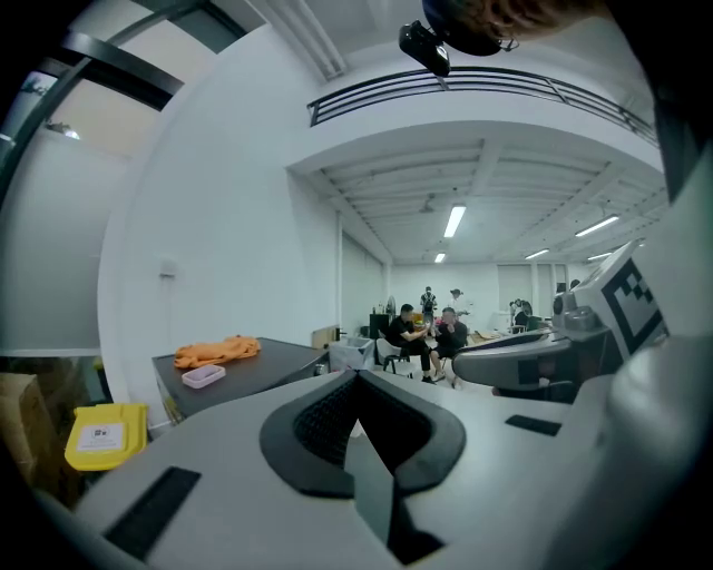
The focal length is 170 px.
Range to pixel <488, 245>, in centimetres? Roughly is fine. Close to 377 cm.
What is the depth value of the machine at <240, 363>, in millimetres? Close to 530 mm.
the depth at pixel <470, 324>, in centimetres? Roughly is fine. Close to 462 cm.
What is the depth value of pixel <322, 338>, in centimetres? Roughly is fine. Pixel <322, 338> sits about 203 cm away.
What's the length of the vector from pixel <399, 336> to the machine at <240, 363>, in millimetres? That's roughly 2392 mm.
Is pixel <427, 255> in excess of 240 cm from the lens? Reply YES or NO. YES
